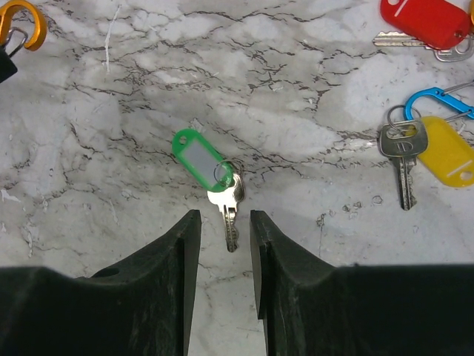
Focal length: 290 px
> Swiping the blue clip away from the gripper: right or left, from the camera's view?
Right.
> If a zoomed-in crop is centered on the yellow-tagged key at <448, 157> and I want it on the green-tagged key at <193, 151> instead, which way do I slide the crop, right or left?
Left.
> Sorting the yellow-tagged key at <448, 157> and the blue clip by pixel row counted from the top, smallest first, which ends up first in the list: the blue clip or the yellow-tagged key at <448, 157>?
The blue clip.
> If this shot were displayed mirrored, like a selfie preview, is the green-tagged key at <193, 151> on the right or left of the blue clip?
Right.
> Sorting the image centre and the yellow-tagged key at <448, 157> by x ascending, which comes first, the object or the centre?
The centre.
